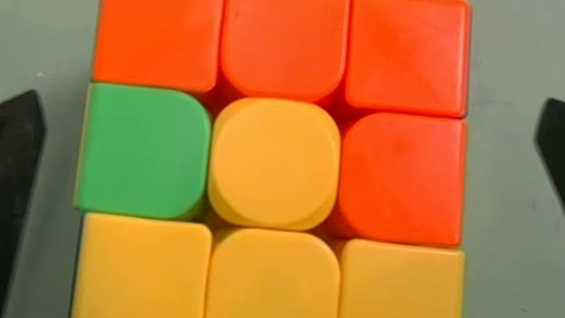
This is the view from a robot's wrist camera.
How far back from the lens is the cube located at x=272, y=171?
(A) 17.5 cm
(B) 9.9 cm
(B) 9.9 cm
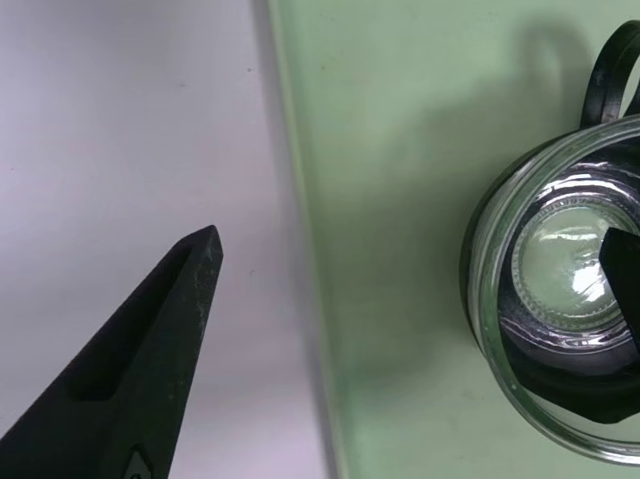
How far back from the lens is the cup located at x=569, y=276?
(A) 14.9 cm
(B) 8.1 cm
(A) 14.9 cm
